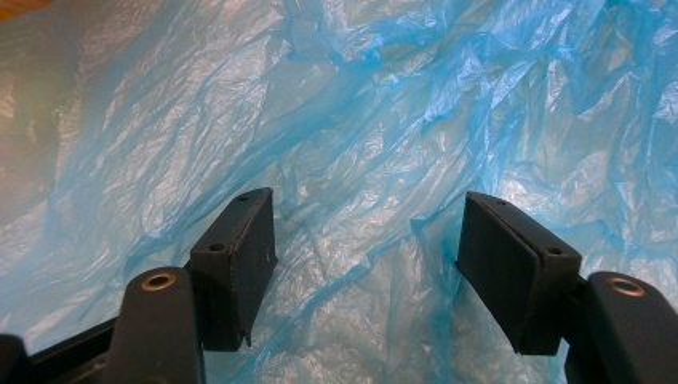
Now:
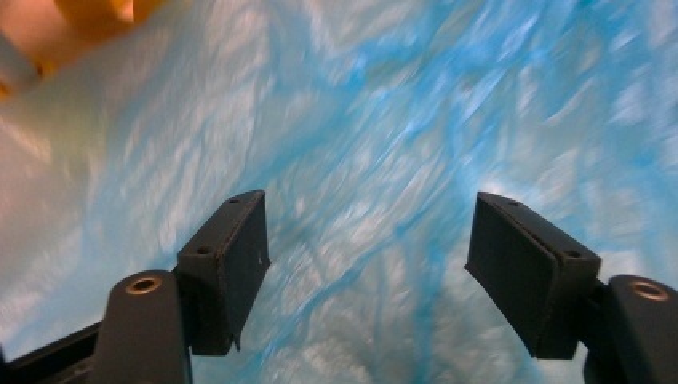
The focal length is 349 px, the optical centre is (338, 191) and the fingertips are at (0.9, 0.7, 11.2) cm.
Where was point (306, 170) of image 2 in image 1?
[311, 152]
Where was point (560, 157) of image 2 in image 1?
[589, 158]
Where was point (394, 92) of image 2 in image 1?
[409, 76]
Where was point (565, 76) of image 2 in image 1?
[593, 74]
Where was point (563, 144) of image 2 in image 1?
[593, 144]
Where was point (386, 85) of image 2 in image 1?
[400, 69]
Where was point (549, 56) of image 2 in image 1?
[575, 54]
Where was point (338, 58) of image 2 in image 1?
[353, 32]
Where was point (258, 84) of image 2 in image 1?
[269, 48]
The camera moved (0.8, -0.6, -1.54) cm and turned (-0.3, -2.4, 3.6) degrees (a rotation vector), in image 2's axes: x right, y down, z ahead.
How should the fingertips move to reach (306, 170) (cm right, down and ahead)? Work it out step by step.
Same point in image 1: (311, 152)
Lens distortion: small
Without the rotation = (311, 152) rotated by (0.3, 2.4, -3.6) degrees = (323, 152)
Shift in y = 152 − 170 = -18 px
Pixels from centre = 152 − 191 = -39 px
Depth = (focal length × move down − pixels from centre × move ahead) ÷ shift = (349 × (-0.6) − (-39) × (-1.54)) ÷ (-18) = (-209.4 − 60.06) ÷ (-18) = -269.46 ÷ (-18) = 15.0 cm
Right of the camera = (x − centre x) × depth ÷ focal length = (306 − 338) × 15.0 ÷ 349 = -1.4 cm
Down from the camera = (y − centre y) × depth ÷ focal length = (170 − 191) × 15.0 ÷ 349 = -0.9 cm
Offset = (right, down, depth) − fingertips = (-1.4, -0.9, 15.0) − (0.9, 0.7, 11.2) = (-2.3, -1.6, 3.8) cm
Between the fingers? no
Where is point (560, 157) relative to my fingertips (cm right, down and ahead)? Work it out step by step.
Same point in image 1: (589, 158)
Lens distortion: small
Without the rotation = (589, 158) rotated by (0.3, 2.4, -3.6) degrees = (609, 138)
Shift in x = 609 − 560 = 49 px
Pixels from centre = 609 − 338 = 271 px
Depth = (focal length × move right − pixels from centre × move ahead) ÷ shift = (349 × 0.8 − 271 × (-1.54)) ÷ 49 = (279.2 − (-417.34)) ÷ 49 = 696.54 ÷ 49 = 14.2 cm
Right of the camera = (x − centre x) × depth ÷ focal length = (560 − 338) × 14.2 ÷ 349 = 9.0 cm
Down from the camera = (y − centre y) × depth ÷ focal length = (157 − 191) × 14.2 ÷ 349 = -1.4 cm
Offset = (right, down, depth) − fingertips = (9.0, -1.4, 14.2) − (0.9, 0.7, 11.2) = (8.1, -2.1, 3.0) cm
Between the fingers? no
